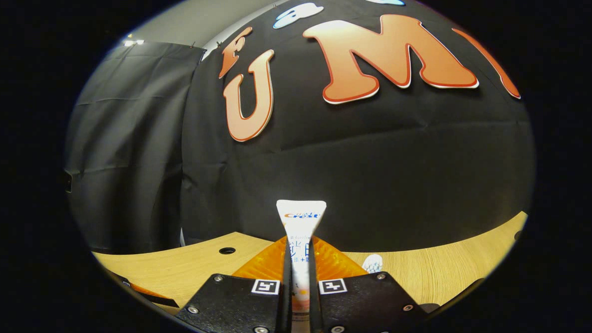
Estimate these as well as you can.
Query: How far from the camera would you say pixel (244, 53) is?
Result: Approximately 0.476 metres
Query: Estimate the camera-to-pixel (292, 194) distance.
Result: Approximately 0.377 metres
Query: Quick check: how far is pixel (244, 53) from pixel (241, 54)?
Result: Approximately 0.032 metres
